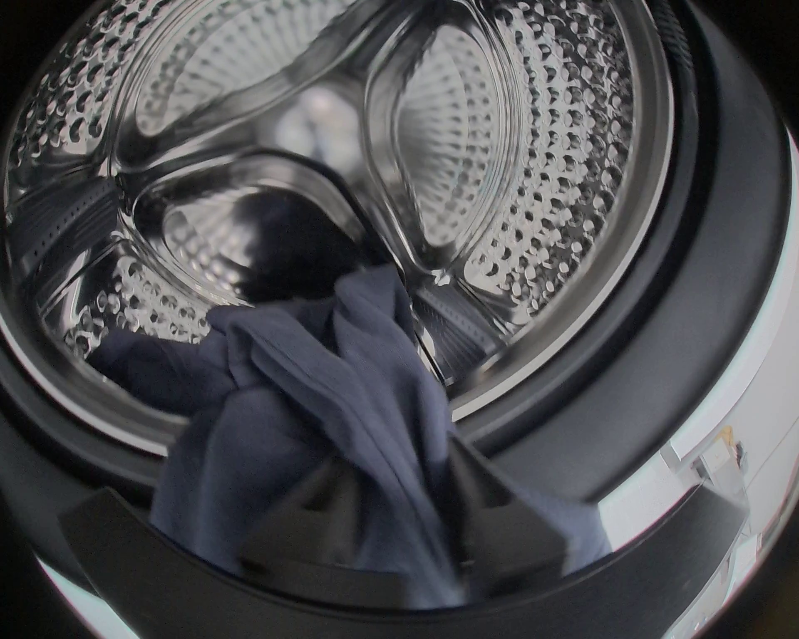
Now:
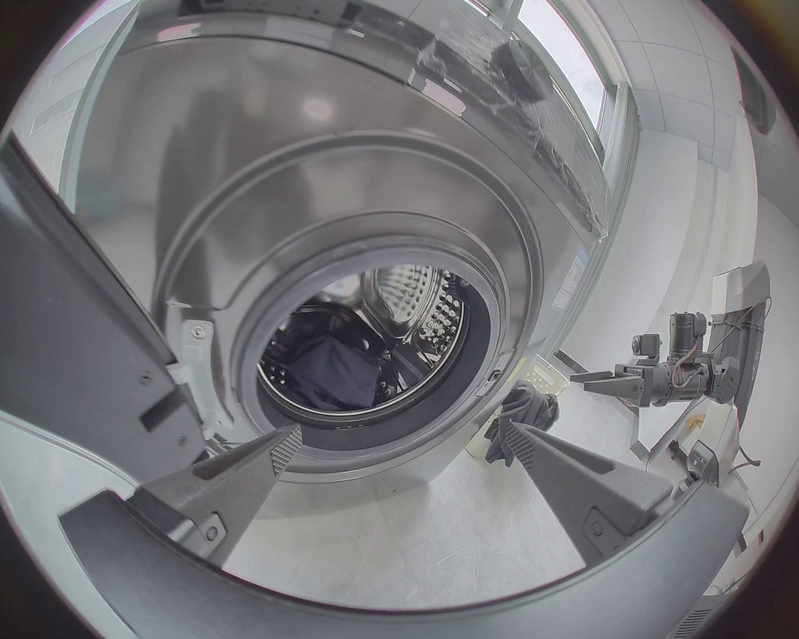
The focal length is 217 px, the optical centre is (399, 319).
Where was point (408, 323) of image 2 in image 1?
[453, 247]
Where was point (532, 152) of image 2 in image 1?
out of view
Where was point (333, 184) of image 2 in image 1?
out of view
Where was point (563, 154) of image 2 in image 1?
out of view
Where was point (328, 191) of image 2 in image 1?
out of view
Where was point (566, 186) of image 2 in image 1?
out of view
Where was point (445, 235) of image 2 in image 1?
out of view
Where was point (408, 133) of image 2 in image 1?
out of view
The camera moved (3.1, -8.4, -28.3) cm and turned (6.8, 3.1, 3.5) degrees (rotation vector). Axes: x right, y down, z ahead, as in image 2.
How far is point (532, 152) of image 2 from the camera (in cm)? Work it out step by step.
In image 1: out of view, so can't triangulate
Depth ≈ 14.2 cm
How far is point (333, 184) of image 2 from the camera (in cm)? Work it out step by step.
In image 1: out of view, so can't triangulate
Depth ≈ 11.8 cm
